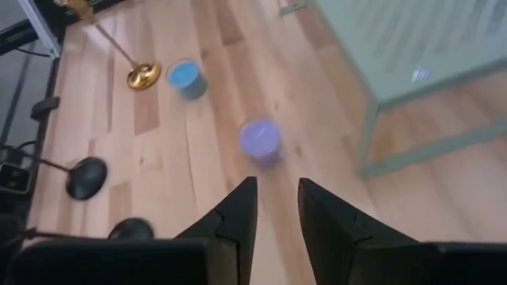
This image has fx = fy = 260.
- Is the breadth of the blue holder at column 185, row 78 smaller than 0.9 inches? Answer yes or no.
- no
- I need to know which of the purple cylinder and the gold candle stick holder at column 143, row 76 is farther from the camera.
- Comparing how far the purple cylinder and the gold candle stick holder at column 143, row 76 are from the camera, the farther is the gold candle stick holder.
- How far back from the lens is the blue holder at column 185, row 78 (inches)?
- The blue holder at column 185, row 78 lies at roughly 15.0 inches from the camera.
